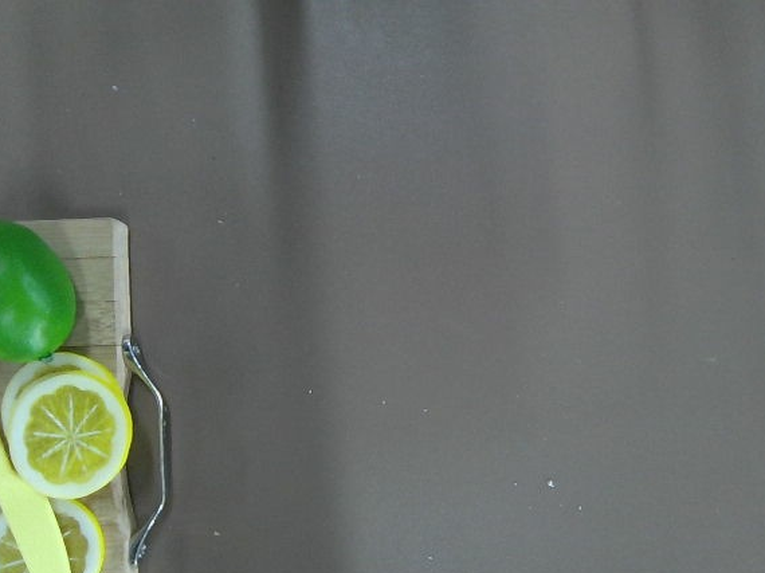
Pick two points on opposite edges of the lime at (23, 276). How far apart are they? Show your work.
Real size ≈ 6.3 cm
Opposite edges: (23, 226), (23, 361)
Size in pixels = 361 - 226 = 135 px
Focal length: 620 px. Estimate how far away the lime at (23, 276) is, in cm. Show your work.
Distance from the camera = focal length × real size / size in pixels = 620 × 6.3 / 135 = 28.9 cm
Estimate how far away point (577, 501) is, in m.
0.33
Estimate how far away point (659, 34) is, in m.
0.34
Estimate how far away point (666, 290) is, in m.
0.33
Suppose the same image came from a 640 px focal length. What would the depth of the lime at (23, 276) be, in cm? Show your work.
Distance from the camera = focal length × real size / size in pixels = 640 × 6.3 / 135 = 29.9 cm
